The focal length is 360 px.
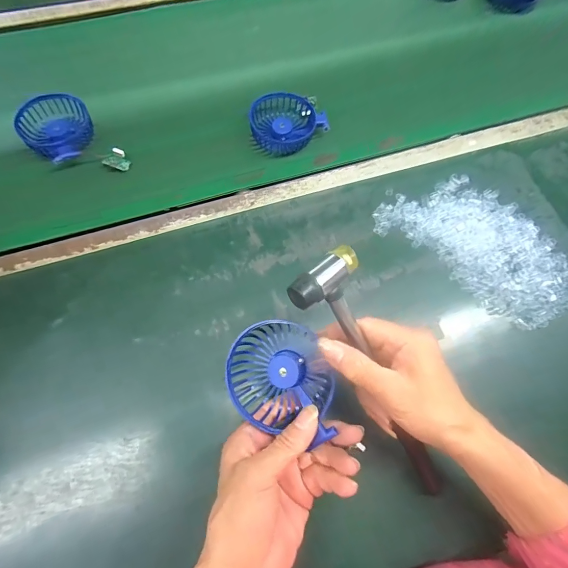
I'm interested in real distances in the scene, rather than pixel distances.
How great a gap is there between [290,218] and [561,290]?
1.074 feet

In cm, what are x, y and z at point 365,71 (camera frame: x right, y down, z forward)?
(13.6, -35.8, 60.9)

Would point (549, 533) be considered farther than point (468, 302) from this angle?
No

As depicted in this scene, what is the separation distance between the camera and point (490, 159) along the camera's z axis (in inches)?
19.77

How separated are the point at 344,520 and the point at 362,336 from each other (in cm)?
18.2

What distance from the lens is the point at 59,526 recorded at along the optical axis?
306 millimetres

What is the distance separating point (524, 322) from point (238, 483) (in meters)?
0.36

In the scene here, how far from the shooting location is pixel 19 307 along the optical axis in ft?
1.17

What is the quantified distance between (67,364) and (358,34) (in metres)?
0.72

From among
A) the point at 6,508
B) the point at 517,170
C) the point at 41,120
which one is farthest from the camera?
the point at 517,170

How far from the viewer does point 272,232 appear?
1.429 feet

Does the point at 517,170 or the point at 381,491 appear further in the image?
the point at 517,170

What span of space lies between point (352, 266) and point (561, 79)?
802 millimetres

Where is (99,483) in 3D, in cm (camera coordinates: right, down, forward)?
(-16.9, 18.3, 32.7)

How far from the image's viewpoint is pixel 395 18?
0.67 m

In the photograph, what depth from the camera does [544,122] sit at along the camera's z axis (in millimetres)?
547

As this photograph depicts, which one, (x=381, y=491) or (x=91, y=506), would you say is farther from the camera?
(x=381, y=491)

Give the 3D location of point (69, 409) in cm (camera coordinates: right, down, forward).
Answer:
(-20.7, 12.0, 34.1)

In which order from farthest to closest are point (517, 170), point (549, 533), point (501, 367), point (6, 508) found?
1. point (517, 170)
2. point (501, 367)
3. point (6, 508)
4. point (549, 533)

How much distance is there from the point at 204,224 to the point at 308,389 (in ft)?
0.71

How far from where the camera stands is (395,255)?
43.7 centimetres

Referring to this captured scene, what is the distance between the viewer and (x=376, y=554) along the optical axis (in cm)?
32.0

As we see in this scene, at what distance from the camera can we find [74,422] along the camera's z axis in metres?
0.34
